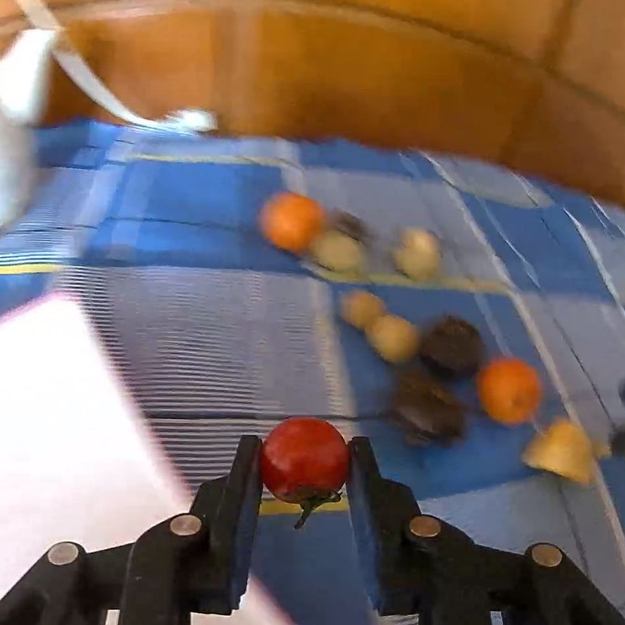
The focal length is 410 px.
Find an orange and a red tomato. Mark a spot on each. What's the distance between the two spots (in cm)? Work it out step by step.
Orange: at (509, 386), depth ≈ 21.0 cm
Red tomato: at (303, 454), depth ≈ 10.5 cm
Difference across the image ≈ 11.8 cm
Depth difference = 21.0 - 10.5 = 10.5 cm
Total distance = √(difference across the image² + depth difference²) = √(11.8² + 10.5²) = 15.8 cm
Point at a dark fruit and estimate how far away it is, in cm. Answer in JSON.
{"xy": [454, 349], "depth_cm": 23.4}
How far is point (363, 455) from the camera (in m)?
0.107
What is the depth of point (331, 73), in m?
0.376
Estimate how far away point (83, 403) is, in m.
0.186
